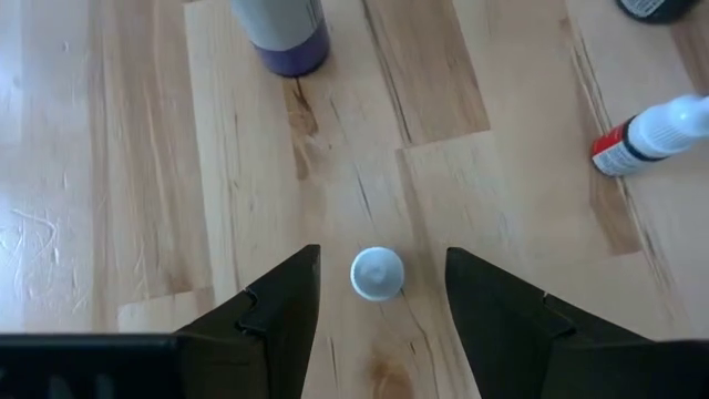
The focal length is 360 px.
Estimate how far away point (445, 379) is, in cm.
14.1
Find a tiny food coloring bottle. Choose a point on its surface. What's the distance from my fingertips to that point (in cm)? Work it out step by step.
Where the fingertips would meet: at (390, 265), depth ≈ 11.0 cm
Tiny food coloring bottle: at (378, 273), depth ≈ 11.0 cm
Ahead = object depth - fingertip depth = 11.0 - 11.0 = 0.0 cm
Right of the fingertips ≈ -0.4 cm
Down from the fingertips ≈ 0.3 cm
Distance = √(ahead² + right² + down²) = √(0.0² + (-0.4)² + 0.3²) = 0.5 cm
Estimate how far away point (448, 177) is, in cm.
15.6
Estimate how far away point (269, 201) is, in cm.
16.0
